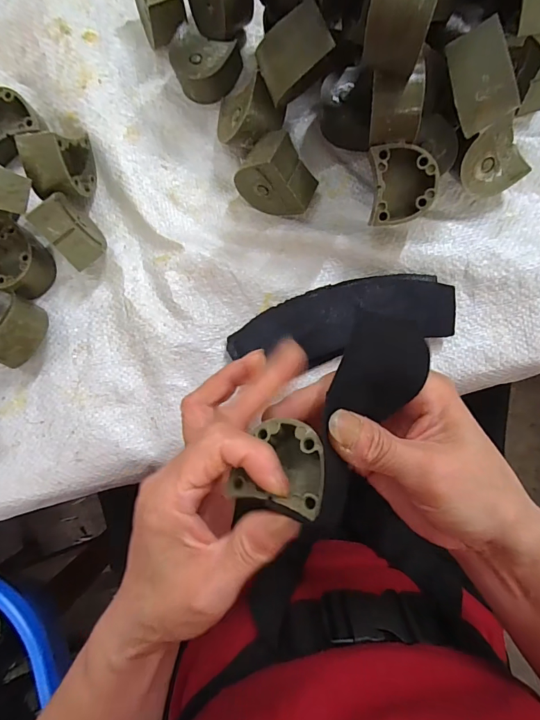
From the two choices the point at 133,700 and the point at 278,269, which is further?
the point at 278,269

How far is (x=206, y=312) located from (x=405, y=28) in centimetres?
18.7

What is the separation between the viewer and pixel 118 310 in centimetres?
29.7

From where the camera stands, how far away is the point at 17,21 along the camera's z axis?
318 mm

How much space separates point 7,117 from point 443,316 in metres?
0.348

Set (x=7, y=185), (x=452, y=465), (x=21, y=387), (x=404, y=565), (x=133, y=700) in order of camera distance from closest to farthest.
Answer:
(x=452, y=465) < (x=133, y=700) < (x=7, y=185) < (x=21, y=387) < (x=404, y=565)

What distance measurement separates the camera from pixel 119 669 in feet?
0.635

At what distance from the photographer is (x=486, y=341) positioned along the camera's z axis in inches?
10.98

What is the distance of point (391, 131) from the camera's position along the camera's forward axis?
227 mm

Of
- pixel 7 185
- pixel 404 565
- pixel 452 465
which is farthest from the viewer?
pixel 404 565

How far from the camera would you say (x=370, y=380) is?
0.188m

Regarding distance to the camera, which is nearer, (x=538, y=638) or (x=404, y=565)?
(x=538, y=638)

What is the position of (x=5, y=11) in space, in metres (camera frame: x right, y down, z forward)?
(-0.205, -0.270, 0.323)

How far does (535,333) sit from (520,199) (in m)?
0.097

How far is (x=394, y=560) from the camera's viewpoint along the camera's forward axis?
336 millimetres

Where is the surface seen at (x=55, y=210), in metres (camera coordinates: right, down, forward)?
(-0.137, -0.096, 0.264)

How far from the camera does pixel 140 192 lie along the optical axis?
291mm

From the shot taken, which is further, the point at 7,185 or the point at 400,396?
the point at 7,185

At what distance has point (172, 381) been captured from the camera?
0.929 ft

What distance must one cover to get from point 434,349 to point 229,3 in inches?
10.96

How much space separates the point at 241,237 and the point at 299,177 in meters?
0.057

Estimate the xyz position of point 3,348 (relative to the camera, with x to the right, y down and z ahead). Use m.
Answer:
(-0.172, -0.007, 0.262)

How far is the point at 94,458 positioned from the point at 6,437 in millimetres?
67
